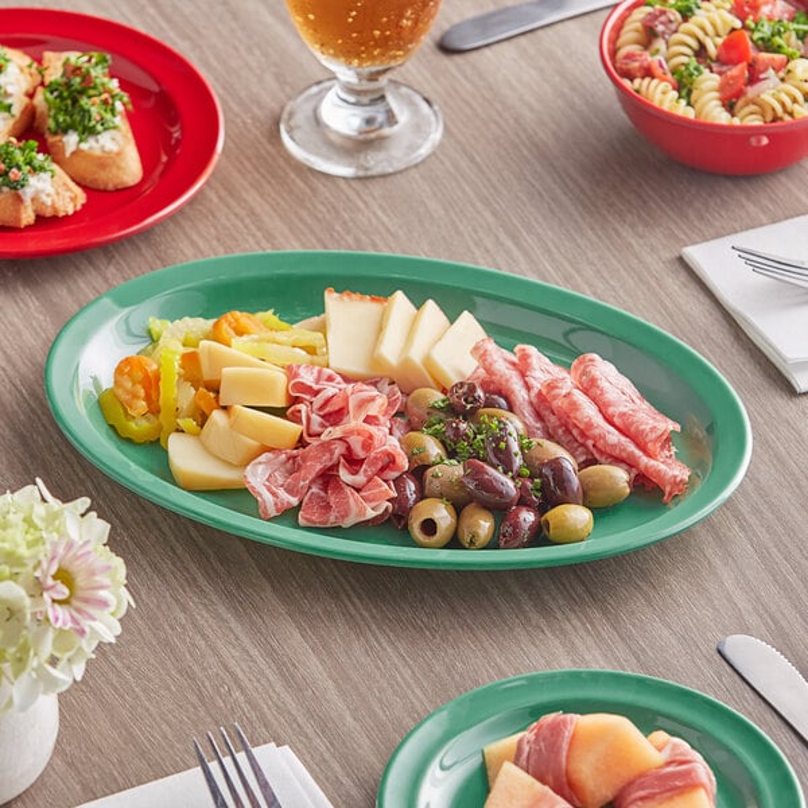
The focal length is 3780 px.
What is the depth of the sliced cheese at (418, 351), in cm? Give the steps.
Opposite edges: (429, 299), (416, 389)
Actual size ≈ 4.3 cm
Apparent size = √((429 - 416)² + (389 - 299)²) = 91 px
Depth = focal length × actual size / apparent size = 3780 × 4.3 / 91 = 178.6 cm
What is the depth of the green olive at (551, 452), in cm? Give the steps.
Opposite edges: (523, 458), (573, 458)
Actual size ≈ 2.3 cm
Apparent size = 573 - 523 = 50 px
Depth = focal length × actual size / apparent size = 3780 × 2.3 / 50 = 173.9 cm
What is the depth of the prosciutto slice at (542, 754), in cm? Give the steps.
Opposite edges: (574, 714), (574, 807)
Actual size ≈ 4.0 cm
Apparent size = 807 - 714 = 93 px
Depth = focal length × actual size / apparent size = 3780 × 4.0 / 93 = 162.6 cm
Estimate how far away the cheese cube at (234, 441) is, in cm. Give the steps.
Opposite edges: (208, 417), (253, 460)
Actual size ≈ 2.9 cm
Apparent size = √((253 - 208)² + (460 - 417)²) = 62 px
Depth = focal length × actual size / apparent size = 3780 × 2.9 / 62 = 176.8 cm
